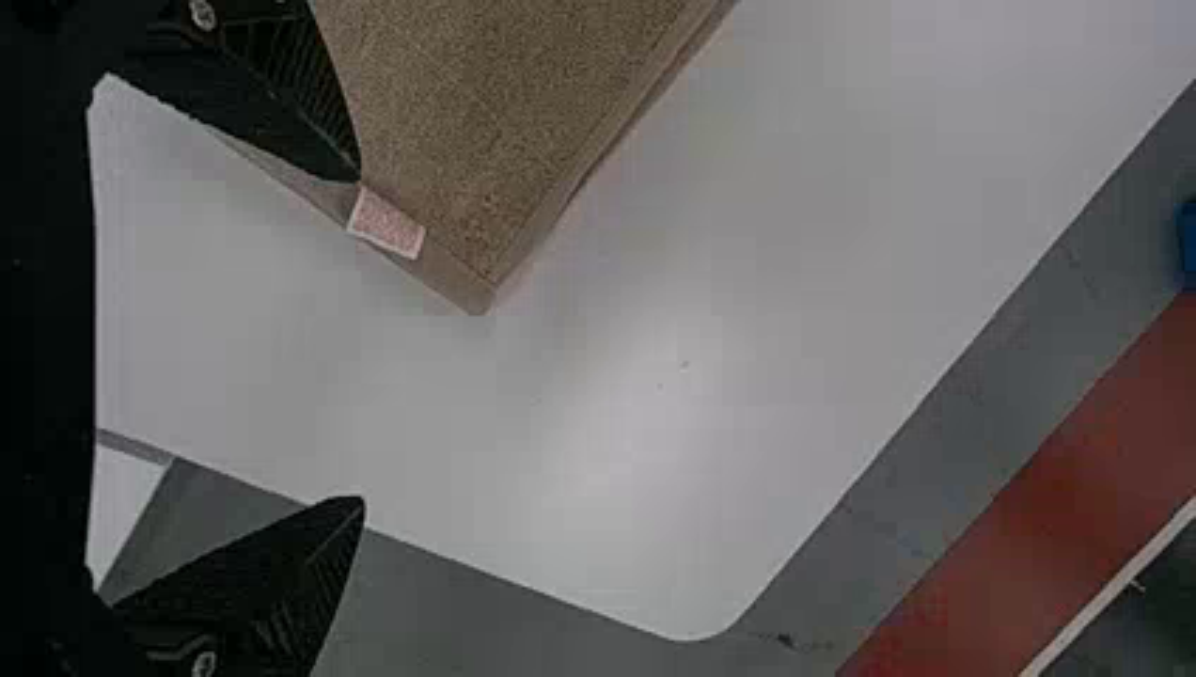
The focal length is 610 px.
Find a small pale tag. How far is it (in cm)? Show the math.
Location: (385, 221)
Endpoints: (354, 208), (421, 244)
Size in pixels = √((421 − 354)² + (244 − 208)²) = 76 px
True size ≈ 2.7 cm
Depth = focal length × true size / size in pixels = 610 × 2.7 / 76 = 21.7 cm
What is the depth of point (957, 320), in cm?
36.9
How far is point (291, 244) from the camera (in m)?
0.252
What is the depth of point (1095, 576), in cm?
211.0
